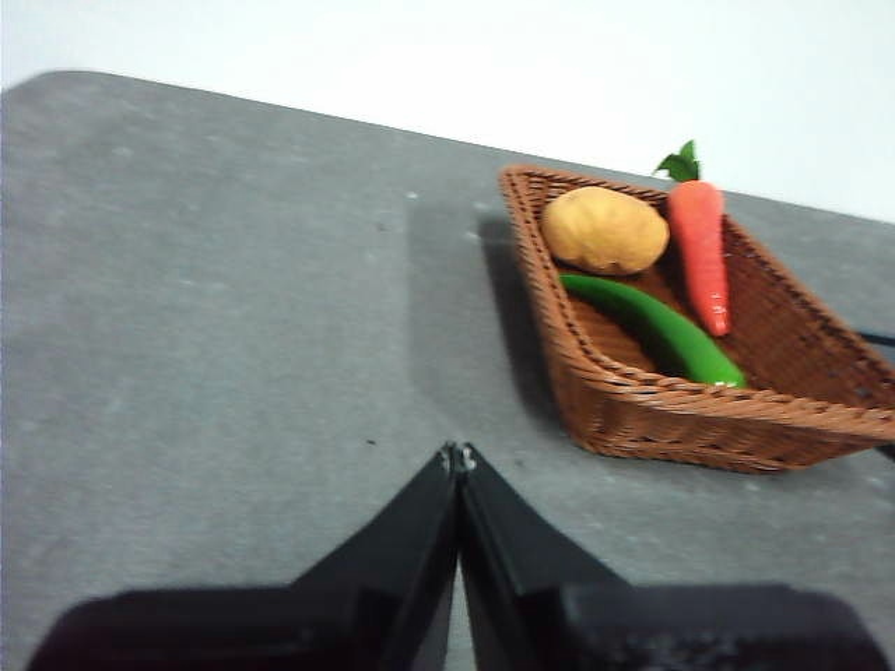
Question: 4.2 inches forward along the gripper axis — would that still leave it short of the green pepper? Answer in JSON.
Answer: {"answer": true}

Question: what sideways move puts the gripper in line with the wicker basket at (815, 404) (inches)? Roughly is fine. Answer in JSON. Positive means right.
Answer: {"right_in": 6}

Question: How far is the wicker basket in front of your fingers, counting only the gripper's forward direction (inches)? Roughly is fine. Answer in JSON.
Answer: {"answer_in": 6}

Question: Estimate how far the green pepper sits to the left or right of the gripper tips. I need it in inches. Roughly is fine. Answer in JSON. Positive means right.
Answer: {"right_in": 5}

